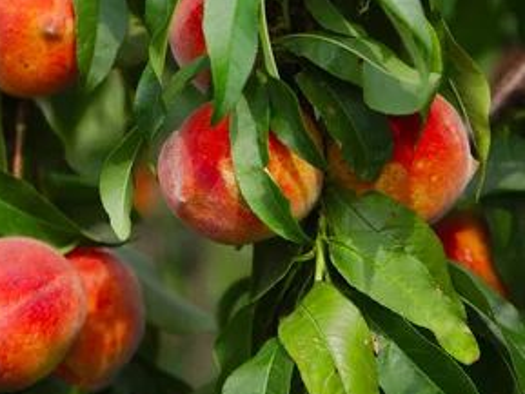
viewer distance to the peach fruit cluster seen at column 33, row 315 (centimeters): 96
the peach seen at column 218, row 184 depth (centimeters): 87
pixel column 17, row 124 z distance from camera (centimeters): 106
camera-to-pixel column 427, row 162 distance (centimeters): 90
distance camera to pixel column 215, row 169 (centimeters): 87
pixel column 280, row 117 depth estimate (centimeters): 86
